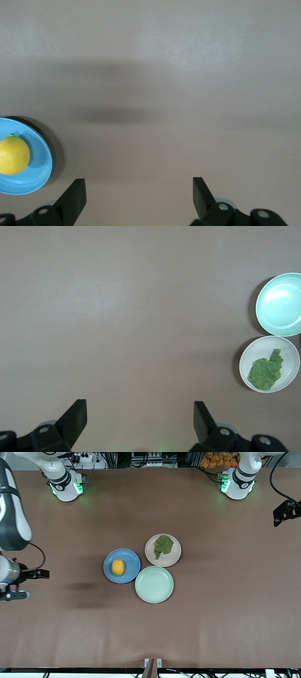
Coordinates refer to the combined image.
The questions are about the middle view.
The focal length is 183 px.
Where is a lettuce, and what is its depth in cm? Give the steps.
Position in the image: (265, 371)
Edges: (253, 385), (279, 354)
Span in the image = sqrt((279 - 253)^2 + (385 - 354)^2) = 40 px
True span: about 13.3 cm
Distance = focal length * true span / span in the image = 183 * 13.3 / 40 = 60.8 cm
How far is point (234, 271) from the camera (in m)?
0.580
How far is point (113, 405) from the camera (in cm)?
67.3
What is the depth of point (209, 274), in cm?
58.4
